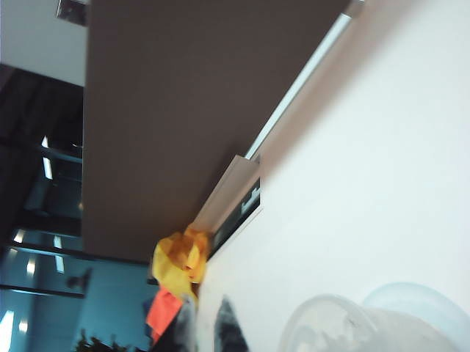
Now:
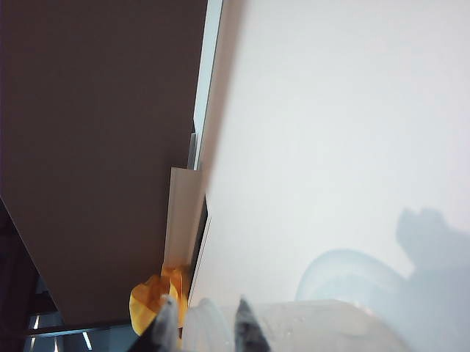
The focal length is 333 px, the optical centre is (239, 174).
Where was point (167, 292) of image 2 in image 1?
[187, 251]
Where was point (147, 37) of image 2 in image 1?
[263, 51]
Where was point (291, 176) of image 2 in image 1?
[382, 218]
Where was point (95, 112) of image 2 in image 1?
[193, 95]
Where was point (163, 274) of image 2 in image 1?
[186, 234]
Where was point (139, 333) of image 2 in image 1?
[157, 278]
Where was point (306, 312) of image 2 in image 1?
[396, 319]
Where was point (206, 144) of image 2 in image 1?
[272, 144]
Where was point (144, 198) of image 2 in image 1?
[198, 169]
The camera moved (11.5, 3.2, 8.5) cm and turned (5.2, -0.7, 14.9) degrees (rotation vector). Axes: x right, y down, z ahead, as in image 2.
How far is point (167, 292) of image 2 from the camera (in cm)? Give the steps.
Match in image 1: (187, 251)
Lens distortion: small
Corrected for the turn = (187, 251) rotated by (-5.2, 0.7, -14.9) degrees = (216, 294)
Disparity in x = 216 - 167 = 49 px
Pixels from centre = 216 - 239 = -23 px
Depth = (focal length * move right - pixels from centre * move ahead) / disparity = (333 * 11.5 - (-23) * 8.5) / 49 = (3829.5 - (-195.5)) / 49 = 4025 / 49 = 82.1 cm
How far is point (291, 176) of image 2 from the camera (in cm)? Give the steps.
Match in image 1: (382, 218)
Lens distortion: small
Corrected for the turn = (382, 218) rotated by (-5.2, 0.7, -14.9) degrees = (399, 209)
Disparity in x = 399 - 291 = 108 px
Pixels from centre = 399 - 239 = 160 px
Depth = (focal length * move right - pixels from centre * move ahead) / disparity = (333 * 11.5 - 160 * 8.5) / 108 = (3829.5 - 1360) / 108 = 2469.5 / 108 = 22.9 cm
